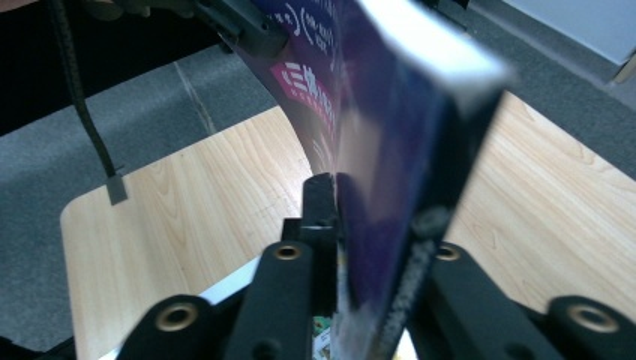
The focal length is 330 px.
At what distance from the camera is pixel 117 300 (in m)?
0.34

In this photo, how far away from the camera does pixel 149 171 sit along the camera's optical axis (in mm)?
427

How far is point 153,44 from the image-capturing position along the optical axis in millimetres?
1288

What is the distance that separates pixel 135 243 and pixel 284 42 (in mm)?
323

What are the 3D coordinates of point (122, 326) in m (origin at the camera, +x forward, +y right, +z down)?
(0.323, -0.194, 0.147)

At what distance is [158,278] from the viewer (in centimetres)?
34.7

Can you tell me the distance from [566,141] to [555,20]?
1260 millimetres

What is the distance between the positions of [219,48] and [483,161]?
4.886ft

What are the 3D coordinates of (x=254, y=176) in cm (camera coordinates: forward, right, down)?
(41.0, -7.8, -0.4)

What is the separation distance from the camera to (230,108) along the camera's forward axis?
1348 millimetres

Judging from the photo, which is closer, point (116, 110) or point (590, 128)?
point (590, 128)

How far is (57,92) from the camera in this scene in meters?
1.21

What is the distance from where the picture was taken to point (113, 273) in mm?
353

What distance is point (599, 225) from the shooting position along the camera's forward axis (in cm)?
33.9

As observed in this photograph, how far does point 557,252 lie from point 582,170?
11.8 cm

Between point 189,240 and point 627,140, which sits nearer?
point 189,240

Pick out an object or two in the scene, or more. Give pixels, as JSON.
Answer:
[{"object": "cover", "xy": [390, 141]}]

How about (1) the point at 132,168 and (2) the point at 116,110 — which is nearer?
(1) the point at 132,168
